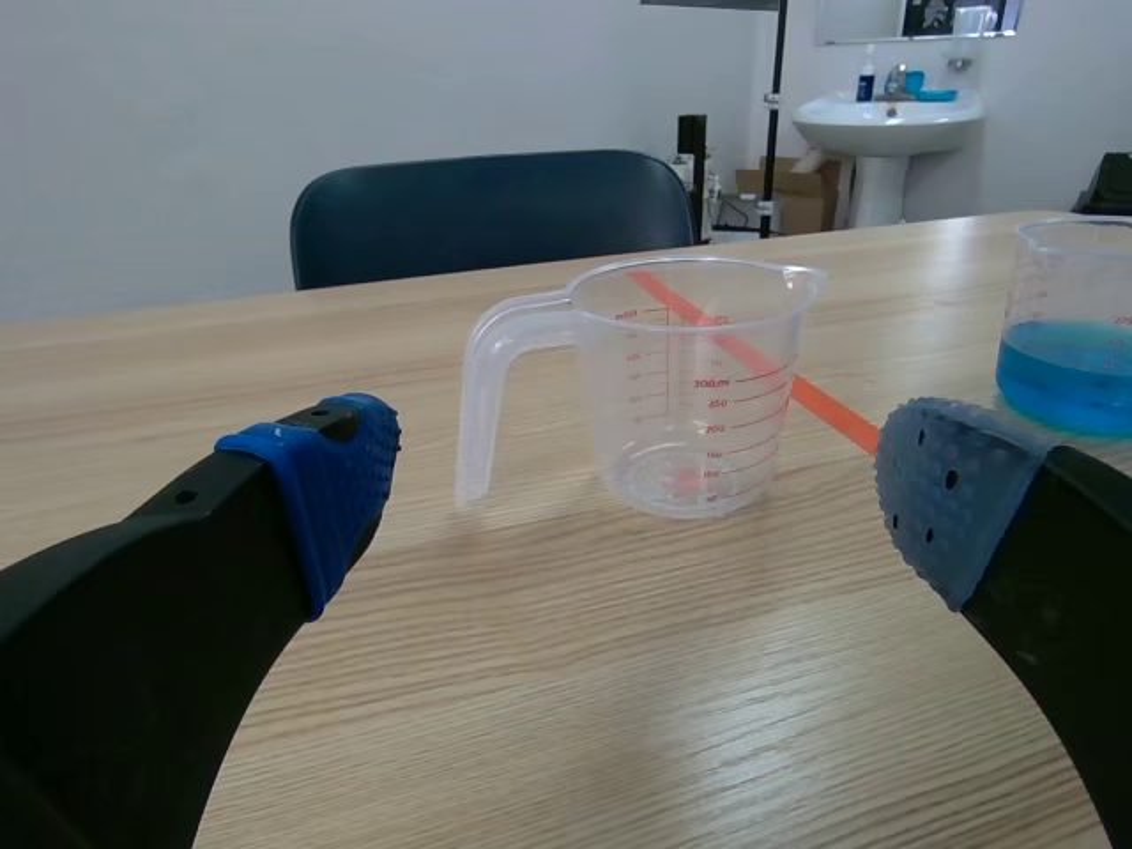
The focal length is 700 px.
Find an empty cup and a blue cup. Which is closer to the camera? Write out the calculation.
Empty cup: pixel (683, 381), depth ≈ 23.4 cm
Blue cup: pixel (1069, 335), depth ≈ 30.9 cm
Comparison: 23.4 < 30.9
Closer to the camera: empty cup
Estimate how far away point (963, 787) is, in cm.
17.0
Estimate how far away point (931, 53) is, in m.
2.172
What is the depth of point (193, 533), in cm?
7.6
